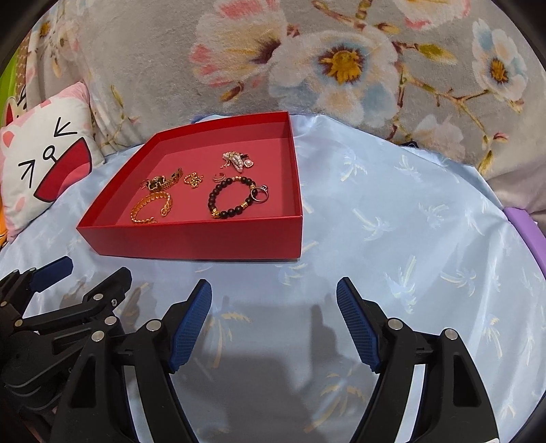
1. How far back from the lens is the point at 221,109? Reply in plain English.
Somewhere near 34.9 centimeters.
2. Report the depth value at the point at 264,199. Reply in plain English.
I'd estimate 22.7 centimeters.
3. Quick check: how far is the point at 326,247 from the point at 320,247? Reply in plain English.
I'd say 0.6 centimeters.
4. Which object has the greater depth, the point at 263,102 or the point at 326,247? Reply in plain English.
The more distant is the point at 263,102.
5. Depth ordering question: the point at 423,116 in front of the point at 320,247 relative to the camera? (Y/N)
N.
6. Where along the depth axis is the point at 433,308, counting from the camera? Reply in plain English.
The point at 433,308 sits about 13.6 centimeters away.
